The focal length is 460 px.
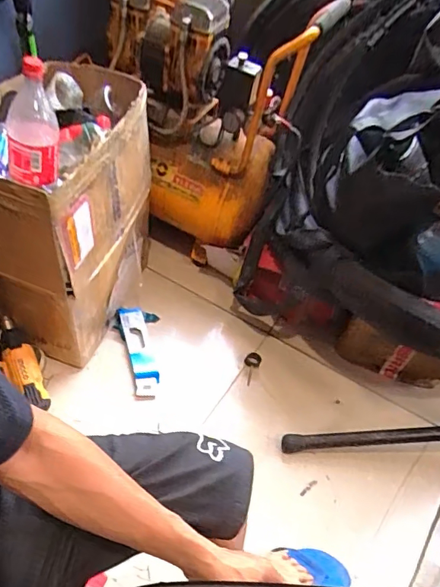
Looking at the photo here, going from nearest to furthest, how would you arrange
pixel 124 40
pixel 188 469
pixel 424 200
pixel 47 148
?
1. pixel 188 469
2. pixel 47 148
3. pixel 424 200
4. pixel 124 40

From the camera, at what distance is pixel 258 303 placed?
4.409 ft

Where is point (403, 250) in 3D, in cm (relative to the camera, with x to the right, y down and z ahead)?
(38.5, -5.4, 115.0)

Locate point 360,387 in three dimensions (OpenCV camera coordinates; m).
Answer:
(0.370, 0.283, 1.294)

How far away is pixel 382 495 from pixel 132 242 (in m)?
0.876

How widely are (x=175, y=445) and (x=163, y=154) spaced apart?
947 millimetres

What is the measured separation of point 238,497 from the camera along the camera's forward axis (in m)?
0.517

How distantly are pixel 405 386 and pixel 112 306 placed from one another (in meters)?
0.829

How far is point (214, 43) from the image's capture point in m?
1.187

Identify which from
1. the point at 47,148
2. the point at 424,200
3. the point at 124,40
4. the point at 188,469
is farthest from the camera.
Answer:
the point at 124,40

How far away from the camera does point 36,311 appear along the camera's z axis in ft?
3.484

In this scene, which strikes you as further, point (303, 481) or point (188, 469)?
point (303, 481)

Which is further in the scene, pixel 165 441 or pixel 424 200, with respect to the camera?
pixel 424 200

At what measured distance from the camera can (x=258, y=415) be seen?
1.195m

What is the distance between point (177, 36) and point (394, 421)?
3.330 ft

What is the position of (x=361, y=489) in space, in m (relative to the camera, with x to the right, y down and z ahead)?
(0.348, 0.501, 1.110)

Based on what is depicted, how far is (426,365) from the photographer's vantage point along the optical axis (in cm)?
131.8

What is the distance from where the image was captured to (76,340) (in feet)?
3.584

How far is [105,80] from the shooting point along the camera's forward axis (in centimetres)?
116.9

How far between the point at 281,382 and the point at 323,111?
0.647 metres

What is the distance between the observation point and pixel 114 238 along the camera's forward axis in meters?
1.140

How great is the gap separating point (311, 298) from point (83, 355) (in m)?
0.584

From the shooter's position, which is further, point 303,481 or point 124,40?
point 124,40
